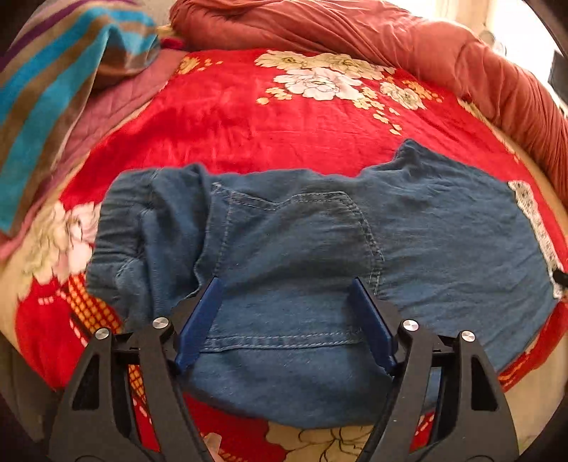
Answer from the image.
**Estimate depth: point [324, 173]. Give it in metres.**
0.187 m.

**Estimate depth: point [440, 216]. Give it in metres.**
0.153 m.

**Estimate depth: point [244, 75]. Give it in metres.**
0.332 m.

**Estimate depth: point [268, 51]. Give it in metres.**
0.413 m.

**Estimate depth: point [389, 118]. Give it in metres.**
0.263 m.

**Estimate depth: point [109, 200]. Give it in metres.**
0.095 m.

